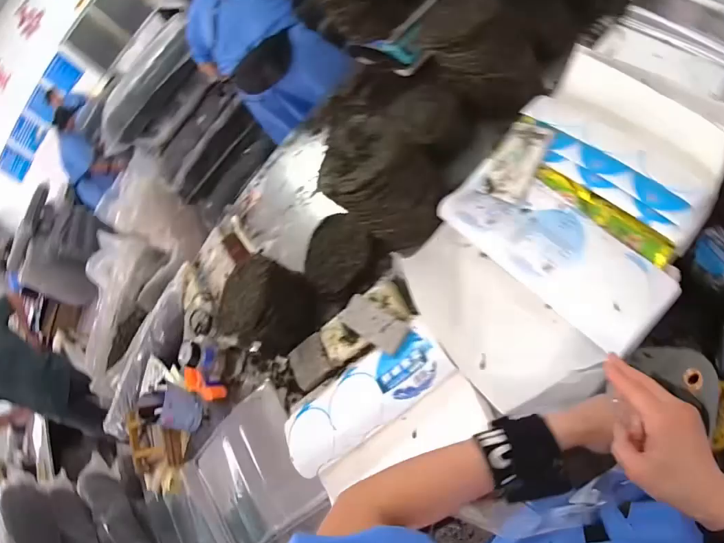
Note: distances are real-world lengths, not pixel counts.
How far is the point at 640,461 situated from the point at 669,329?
112.8cm

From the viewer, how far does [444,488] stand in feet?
1.087

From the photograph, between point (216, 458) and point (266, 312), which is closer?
point (266, 312)

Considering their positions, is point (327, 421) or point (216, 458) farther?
point (216, 458)

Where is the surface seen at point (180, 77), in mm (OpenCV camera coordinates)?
(-930, -909, 1773)

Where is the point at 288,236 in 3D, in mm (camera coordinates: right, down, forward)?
(-225, -104, 1274)

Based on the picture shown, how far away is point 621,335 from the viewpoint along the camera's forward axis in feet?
1.882

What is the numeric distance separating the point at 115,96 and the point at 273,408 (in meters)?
1.870

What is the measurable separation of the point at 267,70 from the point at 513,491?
4.520ft

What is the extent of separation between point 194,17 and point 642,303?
68.29 inches

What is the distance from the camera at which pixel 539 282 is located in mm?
696

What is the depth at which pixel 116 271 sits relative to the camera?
5.098 ft

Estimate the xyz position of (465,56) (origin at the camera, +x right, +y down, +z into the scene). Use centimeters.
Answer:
(20.2, -45.2, 78.2)

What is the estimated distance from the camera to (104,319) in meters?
1.561

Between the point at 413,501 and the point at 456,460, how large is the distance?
5.5 centimetres

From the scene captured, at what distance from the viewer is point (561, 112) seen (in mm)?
771

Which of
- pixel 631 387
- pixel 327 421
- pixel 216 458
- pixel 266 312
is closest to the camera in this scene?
pixel 631 387

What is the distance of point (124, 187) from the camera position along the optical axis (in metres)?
2.125

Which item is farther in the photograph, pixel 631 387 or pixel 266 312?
pixel 266 312

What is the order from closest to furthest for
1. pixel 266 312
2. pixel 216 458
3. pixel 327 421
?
1. pixel 327 421
2. pixel 266 312
3. pixel 216 458

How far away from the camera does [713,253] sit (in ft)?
2.667

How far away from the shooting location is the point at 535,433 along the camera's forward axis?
13.71 inches

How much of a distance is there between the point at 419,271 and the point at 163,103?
1.652 metres
